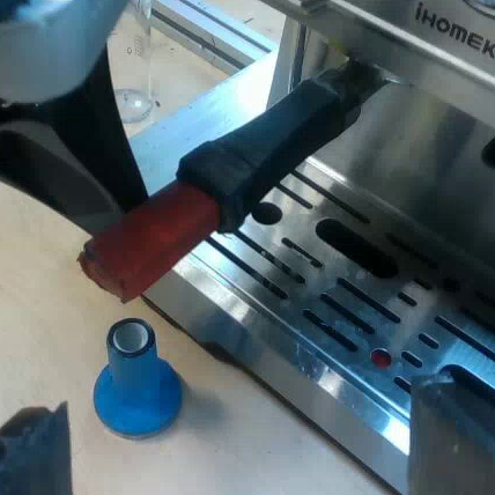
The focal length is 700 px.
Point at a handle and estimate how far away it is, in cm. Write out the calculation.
Position in the image: (272, 142)
Opposite edges: (207, 141), (260, 200)
Size in pixels = √((260 - 207)² + (200 - 141)²) = 79 px
Physical size ≈ 2.9 cm
Distance = focal length · physical size / size in pixels = 700 · 2.9 / 79 = 25.7 cm
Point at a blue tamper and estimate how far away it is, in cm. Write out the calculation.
Position in the image: (137, 385)
Opposite edges: (101, 369), (182, 391)
Size in pixels = √((182 - 101)² + (391 - 369)²) = 84 px
Physical size ≈ 4.8 cm
Distance = focal length · physical size / size in pixels = 700 · 4.8 / 84 = 40.0 cm
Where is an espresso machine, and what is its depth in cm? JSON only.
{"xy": [468, 212], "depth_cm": 39.9}
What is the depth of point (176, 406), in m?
0.404
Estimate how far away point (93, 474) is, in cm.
38.8
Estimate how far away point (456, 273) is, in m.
0.410
